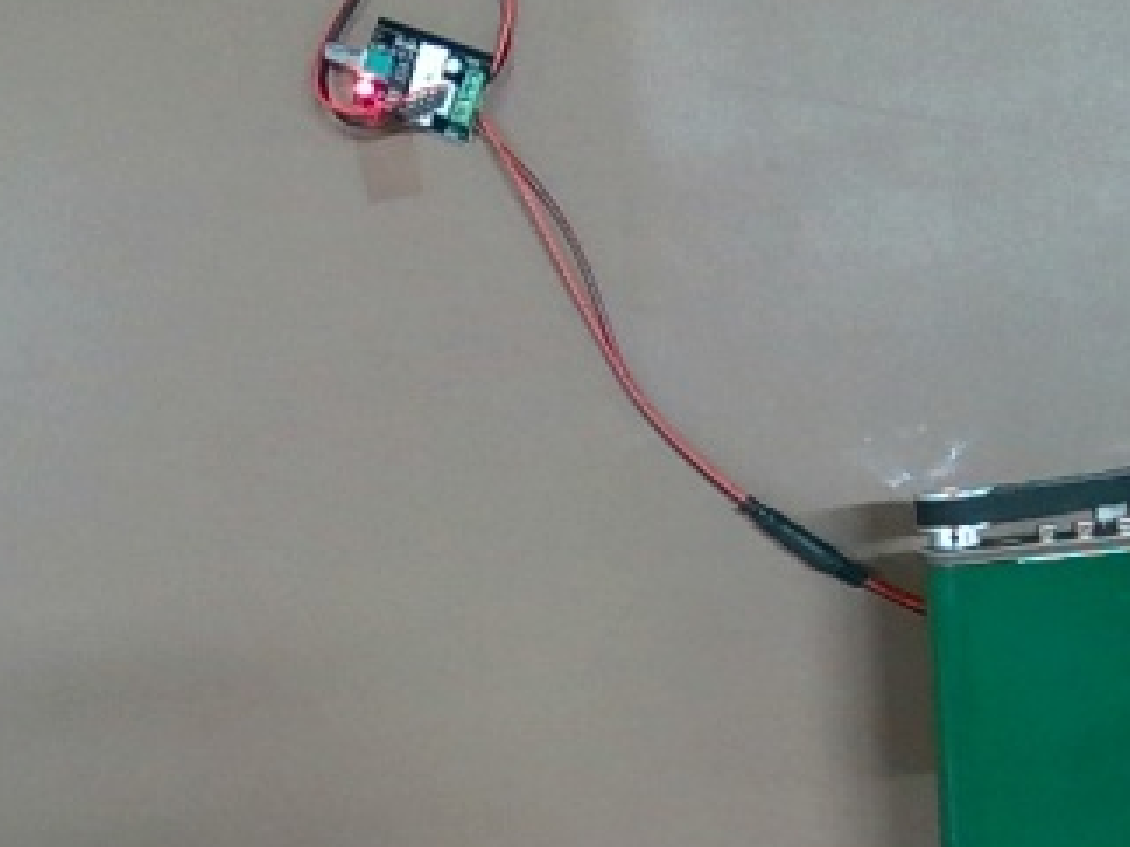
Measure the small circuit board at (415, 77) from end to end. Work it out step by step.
Actual size ≈ 5.1 cm
Edge pixels: (357, 58), (479, 99)
Apparent size = √((479 - 357)² + (99 - 58)²) = 129 px
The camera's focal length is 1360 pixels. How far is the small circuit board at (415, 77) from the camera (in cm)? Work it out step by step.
Distance from the camera = focal length × actual size / apparent size = 1360 × 5.1 / 129 = 53.8 cm
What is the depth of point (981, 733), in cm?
51.0
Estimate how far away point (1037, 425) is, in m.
0.553
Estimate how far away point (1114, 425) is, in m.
0.551
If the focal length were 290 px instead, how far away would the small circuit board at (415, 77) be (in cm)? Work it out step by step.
Distance from the camera = focal length × actual size / apparent size = 290 × 5.1 / 129 = 11.5 cm
